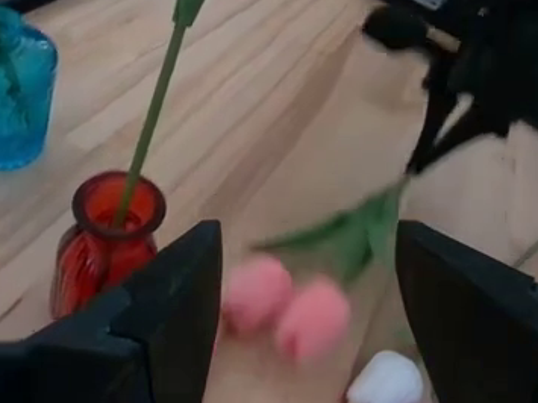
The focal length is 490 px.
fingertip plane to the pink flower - 16 cm
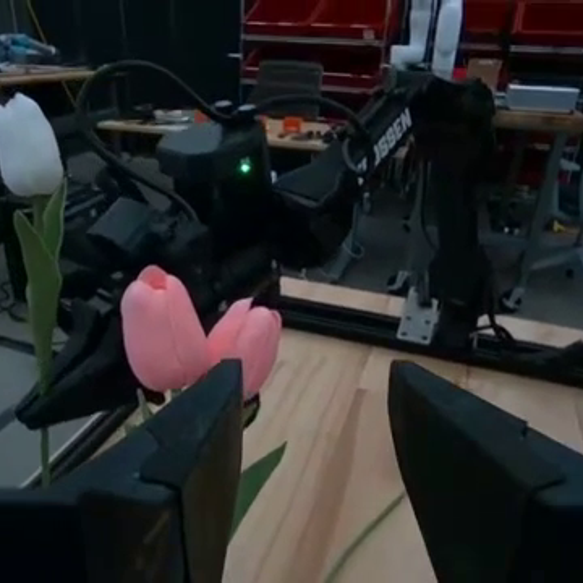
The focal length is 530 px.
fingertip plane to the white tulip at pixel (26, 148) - 17 cm
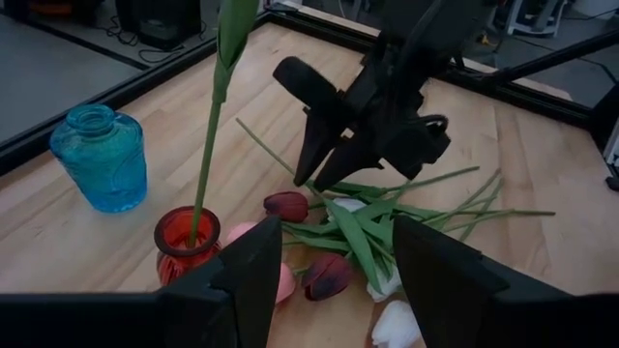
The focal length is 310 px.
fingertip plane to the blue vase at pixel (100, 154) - 16 cm
